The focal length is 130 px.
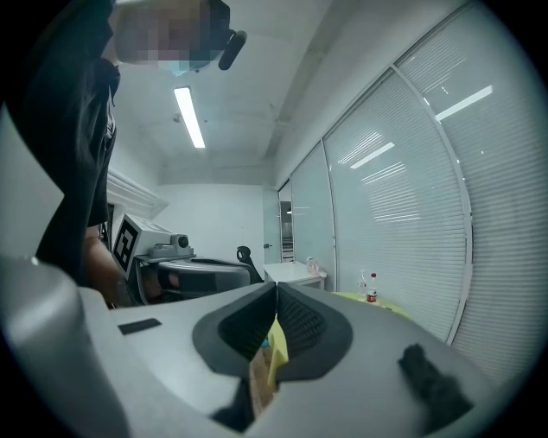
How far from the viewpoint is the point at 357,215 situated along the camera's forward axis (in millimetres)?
1031

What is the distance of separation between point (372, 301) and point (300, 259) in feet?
4.805

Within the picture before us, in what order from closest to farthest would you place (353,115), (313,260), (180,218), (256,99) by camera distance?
(353,115), (313,260), (256,99), (180,218)

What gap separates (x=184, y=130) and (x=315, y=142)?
2612 mm

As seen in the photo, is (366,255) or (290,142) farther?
(290,142)

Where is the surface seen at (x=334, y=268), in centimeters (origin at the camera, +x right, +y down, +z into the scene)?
(64.2, 53.0, 127.1)

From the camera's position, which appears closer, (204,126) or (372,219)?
(372,219)

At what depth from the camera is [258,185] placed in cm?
333.8

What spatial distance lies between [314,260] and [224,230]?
88.48 inches

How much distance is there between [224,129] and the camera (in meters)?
2.329

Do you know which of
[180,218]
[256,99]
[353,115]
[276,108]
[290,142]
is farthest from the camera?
[180,218]

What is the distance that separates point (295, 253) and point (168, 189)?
339.9 centimetres

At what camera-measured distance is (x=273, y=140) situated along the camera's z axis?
2.933 m

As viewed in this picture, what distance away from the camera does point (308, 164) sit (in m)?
1.825

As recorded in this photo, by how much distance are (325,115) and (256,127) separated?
5.340 feet

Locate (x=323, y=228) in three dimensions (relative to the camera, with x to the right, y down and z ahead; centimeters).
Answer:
(60.0, 11.5, 150.8)

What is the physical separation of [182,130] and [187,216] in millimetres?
1928

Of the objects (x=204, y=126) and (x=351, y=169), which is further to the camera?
(x=204, y=126)

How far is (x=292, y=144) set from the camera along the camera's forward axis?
7.526 feet

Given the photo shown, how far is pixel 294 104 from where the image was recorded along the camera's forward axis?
1.897 meters

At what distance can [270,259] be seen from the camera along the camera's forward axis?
2.718 metres

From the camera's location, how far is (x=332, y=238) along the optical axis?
1.353 metres

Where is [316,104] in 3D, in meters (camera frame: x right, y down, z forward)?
(0.593, -1.600, 1.420)
